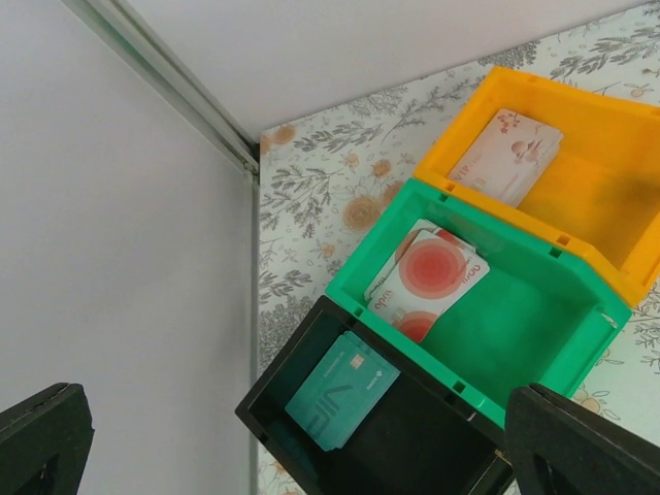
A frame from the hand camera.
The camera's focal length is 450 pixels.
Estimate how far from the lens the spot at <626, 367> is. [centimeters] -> 34.4 cm
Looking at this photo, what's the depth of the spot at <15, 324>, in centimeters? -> 26.5 cm
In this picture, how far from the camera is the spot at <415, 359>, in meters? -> 0.319 m
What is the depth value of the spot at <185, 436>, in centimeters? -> 38.9 cm
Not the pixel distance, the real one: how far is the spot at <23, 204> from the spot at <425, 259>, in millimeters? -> 308 mm
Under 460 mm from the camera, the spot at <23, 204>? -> yes
